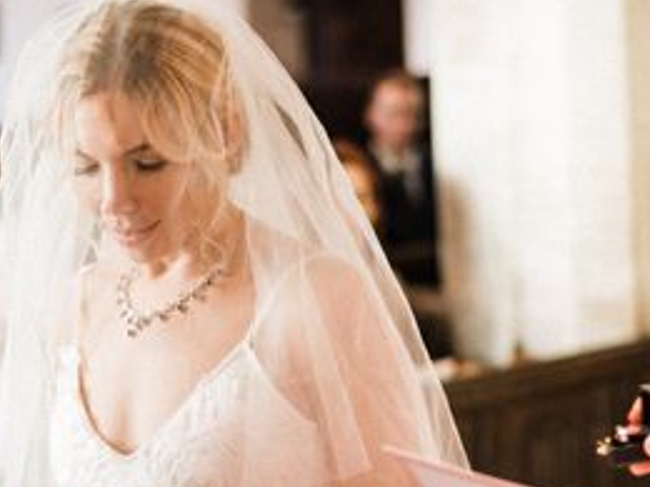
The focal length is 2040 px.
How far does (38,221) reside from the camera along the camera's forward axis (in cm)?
292

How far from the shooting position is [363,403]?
8.69 ft

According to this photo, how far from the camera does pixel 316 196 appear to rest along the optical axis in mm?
2784

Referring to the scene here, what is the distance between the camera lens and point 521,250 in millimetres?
6761

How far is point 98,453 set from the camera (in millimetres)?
2731

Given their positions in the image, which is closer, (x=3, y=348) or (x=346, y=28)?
(x=3, y=348)

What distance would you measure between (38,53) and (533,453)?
320 centimetres

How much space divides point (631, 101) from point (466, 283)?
0.83 metres

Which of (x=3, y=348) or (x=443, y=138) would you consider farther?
(x=443, y=138)

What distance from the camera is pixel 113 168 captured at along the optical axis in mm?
2653

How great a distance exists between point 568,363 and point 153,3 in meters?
3.25

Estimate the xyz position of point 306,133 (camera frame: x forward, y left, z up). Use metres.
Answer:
(2.79, 0.03, 0.15)

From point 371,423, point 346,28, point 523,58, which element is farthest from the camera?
point 346,28

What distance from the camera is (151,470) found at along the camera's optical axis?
105 inches

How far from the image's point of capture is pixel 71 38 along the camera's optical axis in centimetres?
271

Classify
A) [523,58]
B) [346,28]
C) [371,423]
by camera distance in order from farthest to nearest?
1. [346,28]
2. [523,58]
3. [371,423]

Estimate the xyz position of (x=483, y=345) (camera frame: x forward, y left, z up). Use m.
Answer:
(6.88, -0.54, -0.35)

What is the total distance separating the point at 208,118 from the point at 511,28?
157 inches

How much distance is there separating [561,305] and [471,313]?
333mm

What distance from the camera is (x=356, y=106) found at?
13429 millimetres

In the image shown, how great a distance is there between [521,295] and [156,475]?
13.9 ft

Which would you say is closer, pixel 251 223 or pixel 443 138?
pixel 251 223

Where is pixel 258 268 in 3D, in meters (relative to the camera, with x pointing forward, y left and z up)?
(2.74, 0.09, -0.03)
